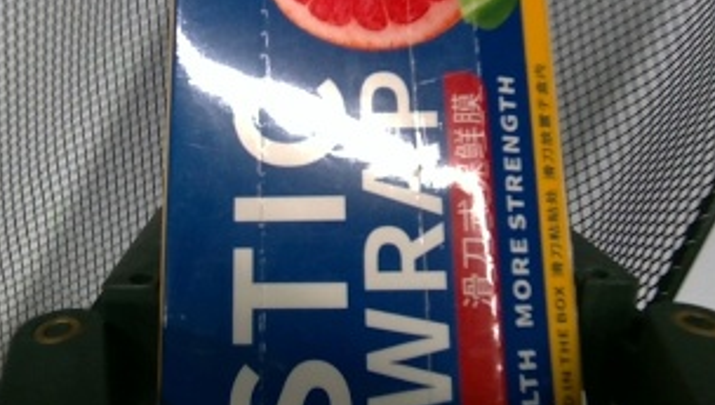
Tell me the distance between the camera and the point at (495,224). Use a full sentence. The point at (495,224) appears at a camera distance of 7.5 cm.
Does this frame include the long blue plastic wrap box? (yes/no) yes
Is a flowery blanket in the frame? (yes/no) no
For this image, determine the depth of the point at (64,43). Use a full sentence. Judging by eye, the point at (64,43) is 18.6 cm from the camera.
